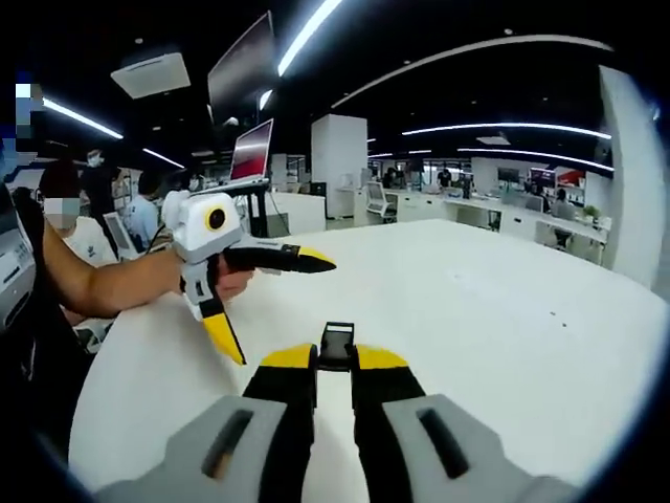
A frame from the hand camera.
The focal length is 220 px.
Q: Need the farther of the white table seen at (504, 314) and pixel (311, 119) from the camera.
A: Pixel (311, 119)
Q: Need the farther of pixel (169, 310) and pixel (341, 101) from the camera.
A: Pixel (341, 101)
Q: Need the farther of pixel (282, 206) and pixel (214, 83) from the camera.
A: Pixel (282, 206)
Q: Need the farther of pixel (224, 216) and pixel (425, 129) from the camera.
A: Pixel (425, 129)
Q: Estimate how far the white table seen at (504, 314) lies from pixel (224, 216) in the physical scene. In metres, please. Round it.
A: 0.4m
